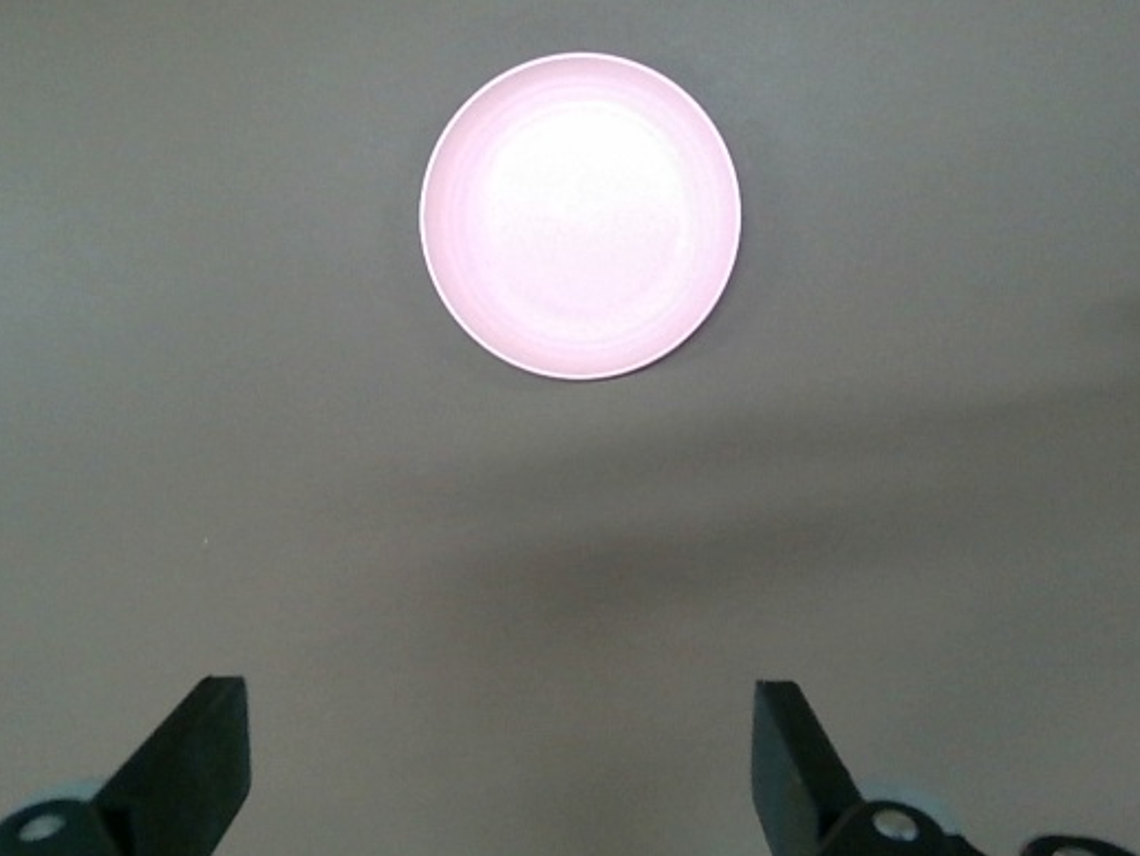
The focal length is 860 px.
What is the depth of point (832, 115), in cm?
52.5
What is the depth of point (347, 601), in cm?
59.4
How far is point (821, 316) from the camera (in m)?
0.54
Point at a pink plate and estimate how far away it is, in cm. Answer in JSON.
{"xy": [578, 210], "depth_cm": 53.8}
